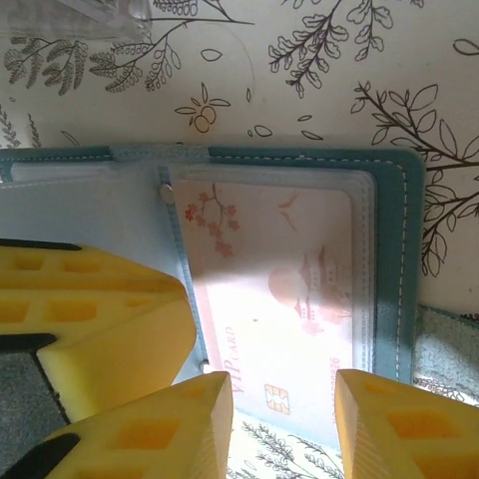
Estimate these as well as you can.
Q1. Side offset from my fingertips to the pale pink card at <286, 289>? [m]
A1. That's 0.001 meters right.

Q2. What depth does the camera see the pale pink card at <286, 289> at? [m]
A2. I'd say 0.111 meters.

Q3. For the gripper to line up with the pale pink card at <286, 289>, what vertical move in the gripper's frame is needed? [m]
A3. Estimate: 0.012 meters up.

